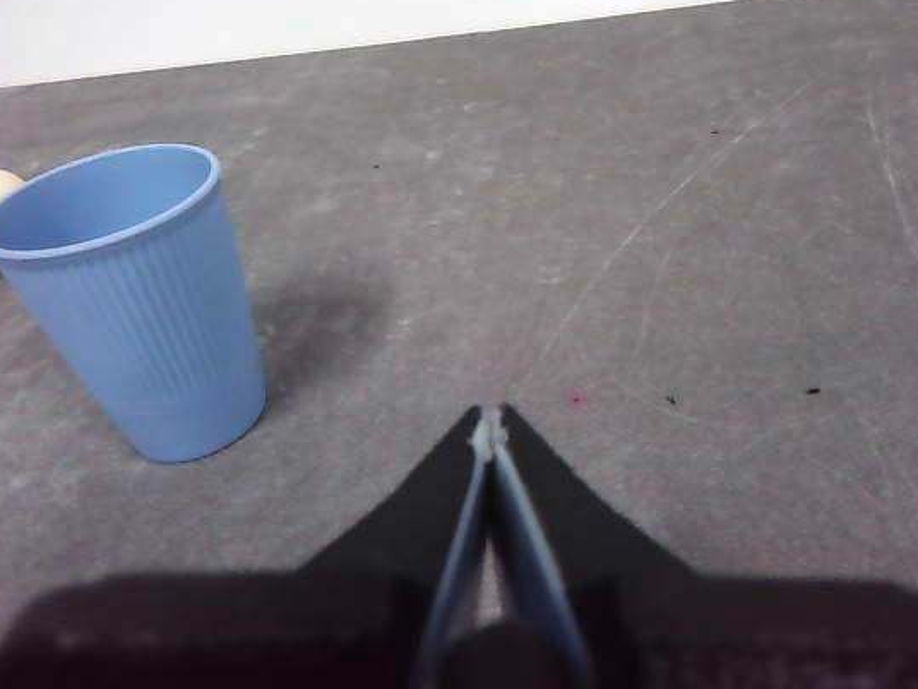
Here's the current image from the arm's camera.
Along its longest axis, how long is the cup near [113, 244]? 11.8 cm
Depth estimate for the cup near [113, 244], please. 24.5 cm
